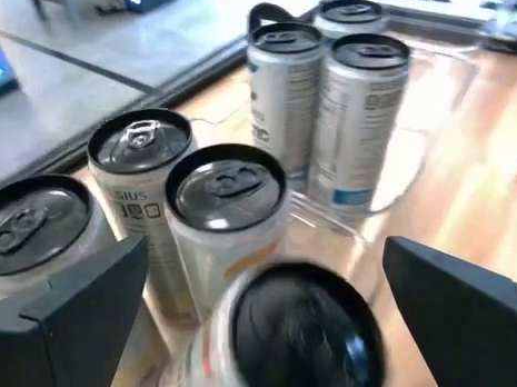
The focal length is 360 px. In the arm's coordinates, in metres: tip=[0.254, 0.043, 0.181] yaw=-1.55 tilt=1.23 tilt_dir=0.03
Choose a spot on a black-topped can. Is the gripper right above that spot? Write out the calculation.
Black-topped can: pixel (302, 319)
Going straight down, the gripper lands at: (264, 299)
Offset right in the picture ≈ 0.013 m
Offset up in the picture ≈ -0.004 m
Picture right, in the arm's axes = (cos(yaw), sin(yaw)) = (cos(-1.55), sin(-1.55)) = (0.021, -1.000)
Picture up, in the arm's axes = (-sin(yaw), cos(yaw)) = (1.000, 0.021)
Move = offset right × picture right + offset up × picture up = 0.013 × (0.021, -1.000) + (-0.004) × (1.000, 0.021) = (-0.004, -0.013) m
New position = tip + move = (0.254, 0.043) + (-0.004, -0.013) = (0.250, 0.030) m
Distance to move = √((-0.004)² + (-0.013)²) = 0.014 m
Lined up (within 0.02 m)? 0.014 < 0.02, so yes
